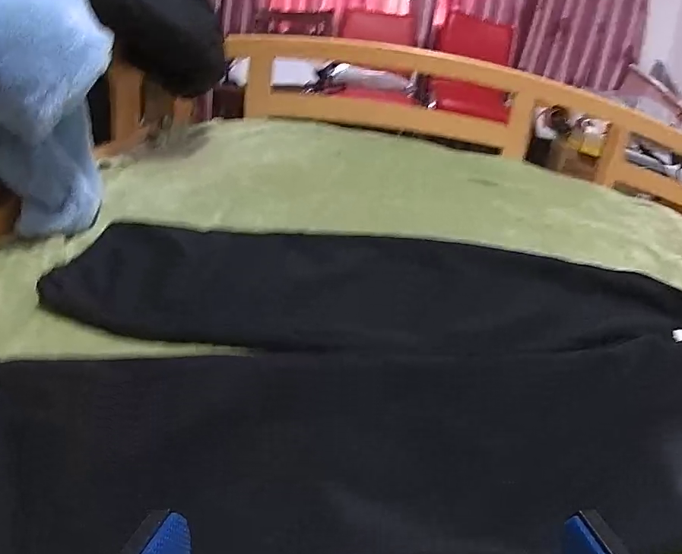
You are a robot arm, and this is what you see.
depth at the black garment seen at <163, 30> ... 710mm
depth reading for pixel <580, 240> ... 766mm
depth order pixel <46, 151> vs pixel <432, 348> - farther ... pixel <46, 151>
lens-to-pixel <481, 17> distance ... 2041mm
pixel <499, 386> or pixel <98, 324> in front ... pixel <499, 386>
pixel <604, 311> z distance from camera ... 520mm
